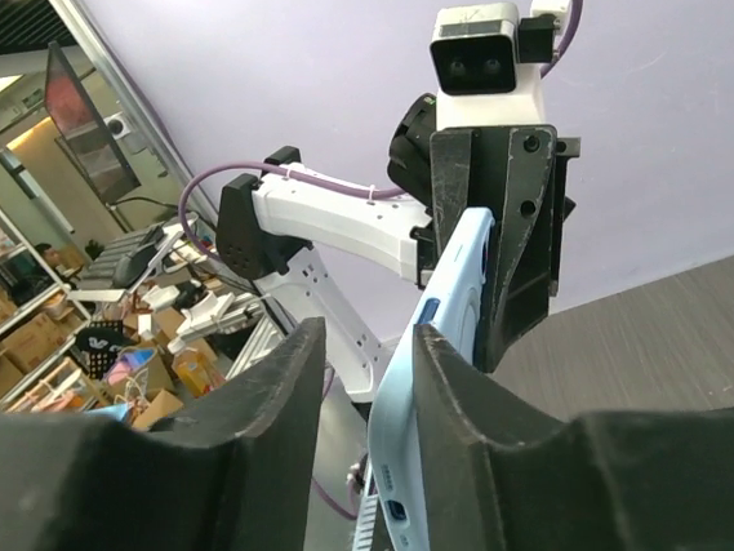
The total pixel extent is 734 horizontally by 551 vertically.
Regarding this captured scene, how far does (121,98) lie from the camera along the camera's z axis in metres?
0.81

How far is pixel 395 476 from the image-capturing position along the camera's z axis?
14.6cm

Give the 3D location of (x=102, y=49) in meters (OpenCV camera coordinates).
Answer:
(-0.414, -0.353, 0.788)

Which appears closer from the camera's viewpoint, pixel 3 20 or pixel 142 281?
pixel 142 281

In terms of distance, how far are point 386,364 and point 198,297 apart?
1.10 meters

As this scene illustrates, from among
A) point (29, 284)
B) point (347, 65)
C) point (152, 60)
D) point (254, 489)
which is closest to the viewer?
point (254, 489)

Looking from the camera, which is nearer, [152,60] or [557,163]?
[557,163]

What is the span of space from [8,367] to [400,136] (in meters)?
3.95

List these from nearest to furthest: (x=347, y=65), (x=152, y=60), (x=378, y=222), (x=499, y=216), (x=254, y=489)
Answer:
(x=254, y=489)
(x=499, y=216)
(x=378, y=222)
(x=347, y=65)
(x=152, y=60)

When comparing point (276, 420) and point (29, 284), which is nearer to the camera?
point (276, 420)

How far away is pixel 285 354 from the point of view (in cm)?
11.3

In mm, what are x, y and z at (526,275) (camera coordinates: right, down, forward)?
(84, 0, 263)

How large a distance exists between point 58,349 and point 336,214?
13.180 feet

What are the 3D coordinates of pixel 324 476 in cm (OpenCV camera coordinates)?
(-6.3, 30.0, 75.4)

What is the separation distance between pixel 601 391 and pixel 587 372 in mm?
43

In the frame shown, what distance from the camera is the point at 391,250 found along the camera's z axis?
1.409ft

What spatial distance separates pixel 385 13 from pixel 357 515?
0.68m

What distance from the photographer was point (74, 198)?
468.5 cm

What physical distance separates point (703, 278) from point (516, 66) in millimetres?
620

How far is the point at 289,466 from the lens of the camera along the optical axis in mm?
97

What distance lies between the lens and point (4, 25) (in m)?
3.92

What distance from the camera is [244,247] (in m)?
0.52

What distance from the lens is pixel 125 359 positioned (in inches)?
125.79
